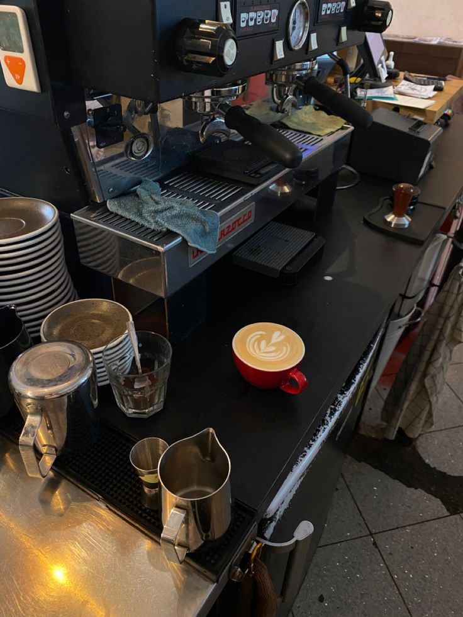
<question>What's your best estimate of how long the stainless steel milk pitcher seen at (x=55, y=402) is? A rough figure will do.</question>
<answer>15cm.</answer>
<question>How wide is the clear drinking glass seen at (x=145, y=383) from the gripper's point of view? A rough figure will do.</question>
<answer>8cm.</answer>
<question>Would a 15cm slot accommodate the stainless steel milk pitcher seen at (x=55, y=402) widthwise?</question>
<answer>Yep.</answer>
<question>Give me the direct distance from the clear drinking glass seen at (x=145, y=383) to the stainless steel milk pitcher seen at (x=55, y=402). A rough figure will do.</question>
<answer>14cm.</answer>
